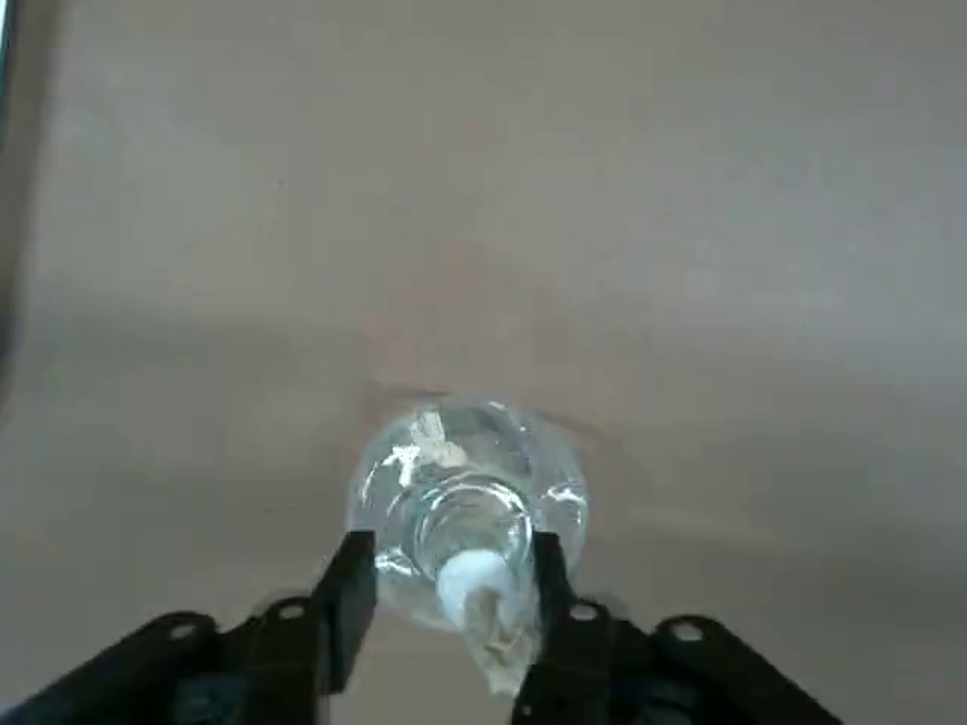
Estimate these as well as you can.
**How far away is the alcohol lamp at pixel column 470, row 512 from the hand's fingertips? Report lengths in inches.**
The separation between the fingertips and the alcohol lamp at pixel column 470, row 512 measures 0.5 inches.

